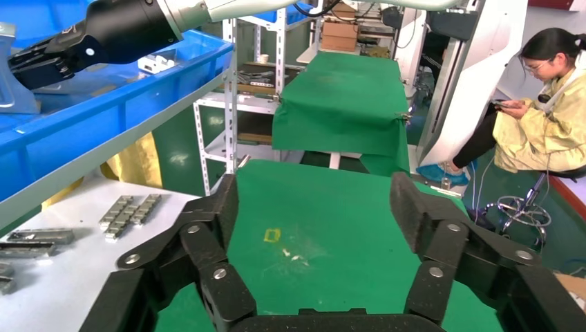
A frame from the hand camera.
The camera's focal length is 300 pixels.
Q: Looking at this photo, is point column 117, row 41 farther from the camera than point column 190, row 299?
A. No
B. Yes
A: A.
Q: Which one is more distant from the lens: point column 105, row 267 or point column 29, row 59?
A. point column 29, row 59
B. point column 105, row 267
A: B.
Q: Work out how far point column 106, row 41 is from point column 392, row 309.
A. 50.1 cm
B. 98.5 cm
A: A.
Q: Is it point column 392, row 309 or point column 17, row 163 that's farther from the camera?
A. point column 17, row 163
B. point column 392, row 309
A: B.
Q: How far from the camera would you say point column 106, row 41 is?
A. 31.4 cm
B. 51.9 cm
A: A.
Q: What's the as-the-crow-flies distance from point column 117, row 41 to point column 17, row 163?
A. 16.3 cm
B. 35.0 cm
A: A.
